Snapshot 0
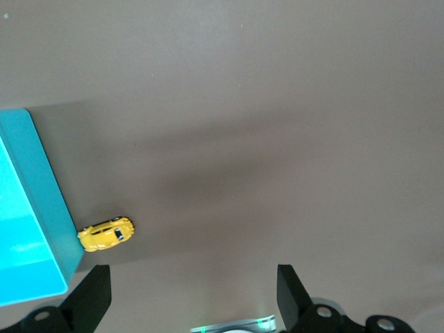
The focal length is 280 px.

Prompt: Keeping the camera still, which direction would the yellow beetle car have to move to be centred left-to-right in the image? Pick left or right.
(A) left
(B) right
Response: B

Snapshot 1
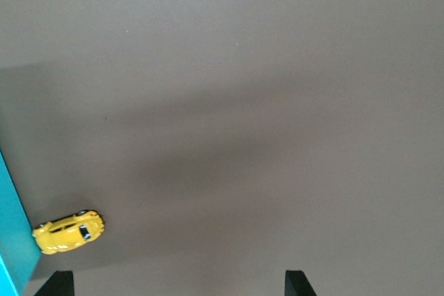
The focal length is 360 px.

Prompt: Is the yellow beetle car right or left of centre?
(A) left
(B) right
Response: A

